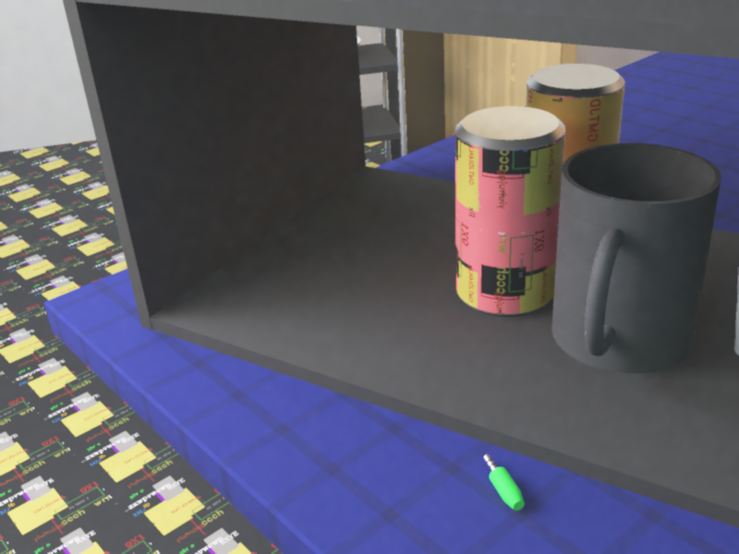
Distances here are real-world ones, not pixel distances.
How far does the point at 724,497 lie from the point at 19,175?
2.583 meters

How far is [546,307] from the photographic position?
1.776 ft

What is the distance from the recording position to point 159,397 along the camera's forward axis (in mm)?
500

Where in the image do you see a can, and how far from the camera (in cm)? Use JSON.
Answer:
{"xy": [507, 208], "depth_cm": 49.0}

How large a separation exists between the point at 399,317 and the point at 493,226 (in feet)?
0.297

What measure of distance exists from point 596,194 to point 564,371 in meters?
0.110

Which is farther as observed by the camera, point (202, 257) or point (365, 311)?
point (202, 257)

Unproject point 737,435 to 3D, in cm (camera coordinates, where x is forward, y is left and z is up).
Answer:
(42.6, -19.1, -8.2)

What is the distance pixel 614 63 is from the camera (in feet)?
10.119

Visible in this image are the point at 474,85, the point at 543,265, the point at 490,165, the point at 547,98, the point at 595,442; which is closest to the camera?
the point at 595,442

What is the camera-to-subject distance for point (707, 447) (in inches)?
16.54

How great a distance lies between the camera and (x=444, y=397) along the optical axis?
1.533 feet

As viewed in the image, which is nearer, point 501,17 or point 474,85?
point 501,17

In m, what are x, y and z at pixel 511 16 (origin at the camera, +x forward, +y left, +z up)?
(0.328, -0.057, 0.104)

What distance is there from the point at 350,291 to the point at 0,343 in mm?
1441

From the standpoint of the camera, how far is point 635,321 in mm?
458

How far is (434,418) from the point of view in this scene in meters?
0.460

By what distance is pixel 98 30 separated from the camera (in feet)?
1.544
